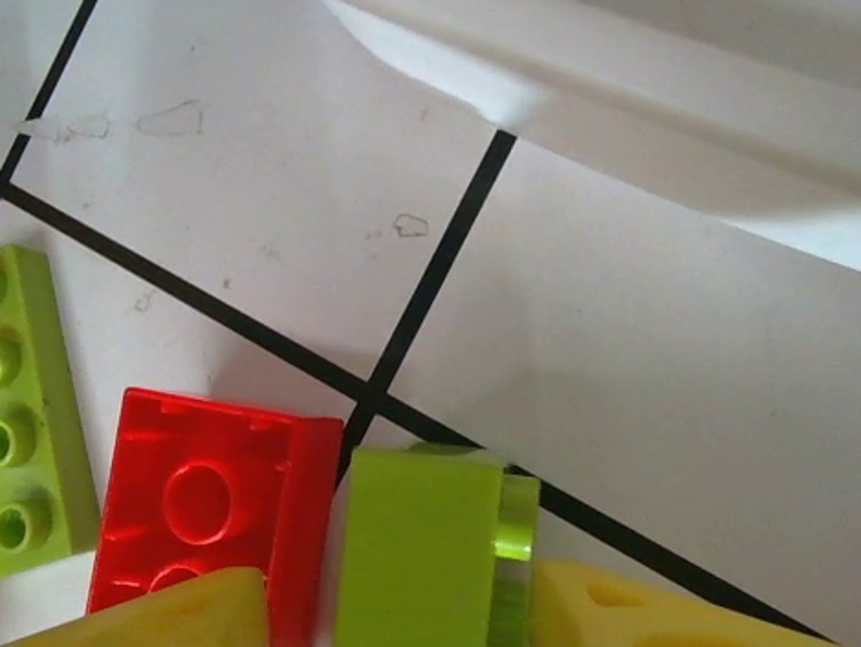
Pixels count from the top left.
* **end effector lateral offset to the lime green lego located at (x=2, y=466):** Left: 7.2 cm.
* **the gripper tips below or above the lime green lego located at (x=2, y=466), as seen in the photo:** Below.
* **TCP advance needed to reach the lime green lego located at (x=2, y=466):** 4.0 cm.
